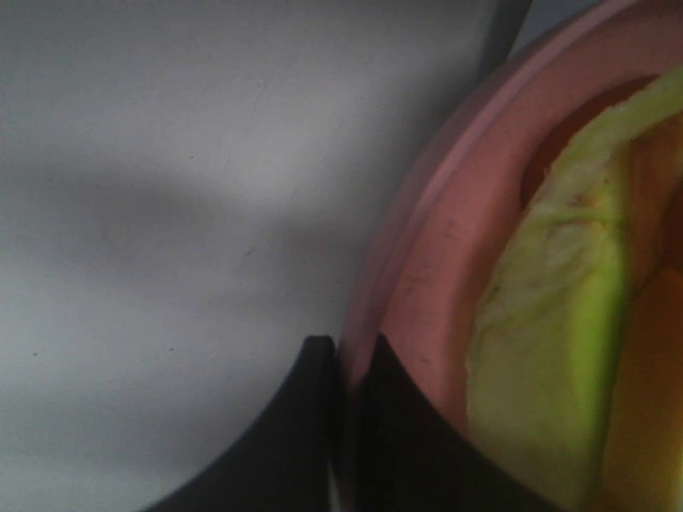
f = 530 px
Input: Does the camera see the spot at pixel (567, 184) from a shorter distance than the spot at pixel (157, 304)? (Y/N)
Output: Y
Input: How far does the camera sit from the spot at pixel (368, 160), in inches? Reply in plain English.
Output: It's roughly 8in from the lens.
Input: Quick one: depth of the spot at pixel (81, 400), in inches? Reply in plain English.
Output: Approximately 7in.
